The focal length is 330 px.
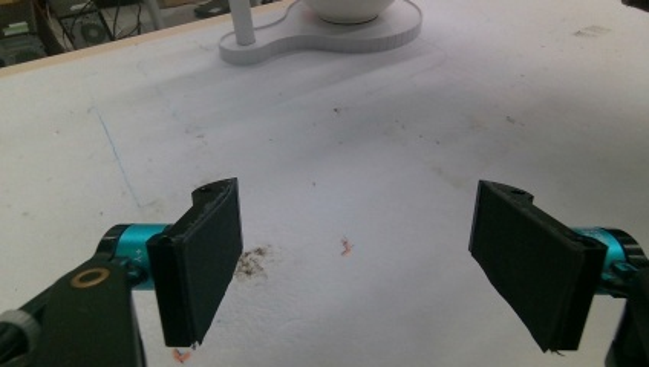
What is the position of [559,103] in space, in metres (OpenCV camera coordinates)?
(0.215, -0.074, 0.302)

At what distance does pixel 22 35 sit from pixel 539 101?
1.714m

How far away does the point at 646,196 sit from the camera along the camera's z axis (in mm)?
221

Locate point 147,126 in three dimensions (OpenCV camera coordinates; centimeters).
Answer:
(-15.0, -4.9, 27.9)

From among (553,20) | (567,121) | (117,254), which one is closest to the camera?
(117,254)

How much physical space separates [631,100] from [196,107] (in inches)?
15.74

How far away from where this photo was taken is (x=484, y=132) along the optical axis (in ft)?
0.893

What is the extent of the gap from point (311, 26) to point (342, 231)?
27.7 centimetres

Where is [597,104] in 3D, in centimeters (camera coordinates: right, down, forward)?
(24.9, -7.2, 30.1)

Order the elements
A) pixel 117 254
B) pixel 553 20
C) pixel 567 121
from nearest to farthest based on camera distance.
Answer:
1. pixel 117 254
2. pixel 567 121
3. pixel 553 20

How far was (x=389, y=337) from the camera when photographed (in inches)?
6.20

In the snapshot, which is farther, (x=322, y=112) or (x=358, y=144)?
(x=322, y=112)

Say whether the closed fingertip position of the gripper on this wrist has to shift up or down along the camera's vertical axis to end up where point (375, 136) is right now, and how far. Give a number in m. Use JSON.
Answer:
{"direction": "up", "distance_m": 0.045}

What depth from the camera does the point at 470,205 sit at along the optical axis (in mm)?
216

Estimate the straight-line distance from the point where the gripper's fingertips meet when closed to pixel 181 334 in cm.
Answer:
6.4

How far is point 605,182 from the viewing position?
0.755 feet

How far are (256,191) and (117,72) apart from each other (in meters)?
0.246

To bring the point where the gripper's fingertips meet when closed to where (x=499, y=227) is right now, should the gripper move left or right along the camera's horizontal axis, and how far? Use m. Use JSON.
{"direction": "right", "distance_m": 0.039}

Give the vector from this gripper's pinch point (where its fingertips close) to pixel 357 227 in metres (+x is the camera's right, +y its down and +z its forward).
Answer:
(0.010, 0.019, 0.090)

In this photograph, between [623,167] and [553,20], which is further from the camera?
[553,20]

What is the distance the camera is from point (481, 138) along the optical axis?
267mm

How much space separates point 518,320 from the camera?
16.3 centimetres

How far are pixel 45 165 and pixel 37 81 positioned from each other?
0.154 m

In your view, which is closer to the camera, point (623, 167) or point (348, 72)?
point (623, 167)

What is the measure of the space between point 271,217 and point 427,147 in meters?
0.134

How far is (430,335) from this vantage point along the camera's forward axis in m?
0.158

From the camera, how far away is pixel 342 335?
0.519 ft
